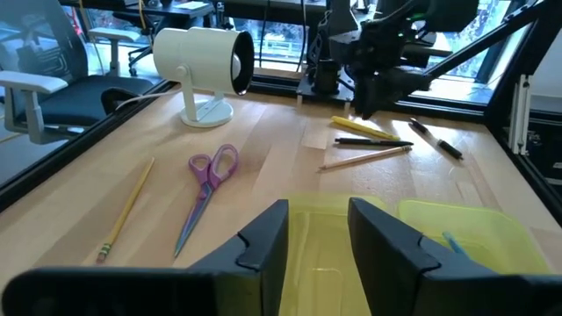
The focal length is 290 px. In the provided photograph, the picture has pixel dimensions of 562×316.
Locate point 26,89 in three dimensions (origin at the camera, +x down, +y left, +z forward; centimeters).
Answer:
(-28.3, 100.5, 110.2)

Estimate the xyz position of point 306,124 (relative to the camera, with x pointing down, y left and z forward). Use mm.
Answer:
(-76, -48, 583)

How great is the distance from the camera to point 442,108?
64.6 centimetres

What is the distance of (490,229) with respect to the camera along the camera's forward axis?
0.37 meters

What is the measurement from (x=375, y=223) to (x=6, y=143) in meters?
2.81

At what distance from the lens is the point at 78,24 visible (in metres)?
1.99

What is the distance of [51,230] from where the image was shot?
335 millimetres

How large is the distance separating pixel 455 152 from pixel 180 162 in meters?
0.48

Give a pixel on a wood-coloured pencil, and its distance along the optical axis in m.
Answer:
[365,156], 0.492 m

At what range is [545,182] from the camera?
1.500ft

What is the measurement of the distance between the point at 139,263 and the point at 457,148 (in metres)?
0.56

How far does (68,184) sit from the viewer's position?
399 mm

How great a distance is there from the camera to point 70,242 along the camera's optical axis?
0.32 meters

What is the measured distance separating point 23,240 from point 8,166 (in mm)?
2124

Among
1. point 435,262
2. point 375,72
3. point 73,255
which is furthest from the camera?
point 375,72

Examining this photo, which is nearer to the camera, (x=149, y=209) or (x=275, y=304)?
(x=275, y=304)

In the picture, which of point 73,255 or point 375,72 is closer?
point 73,255

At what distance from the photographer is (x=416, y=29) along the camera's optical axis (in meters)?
0.39
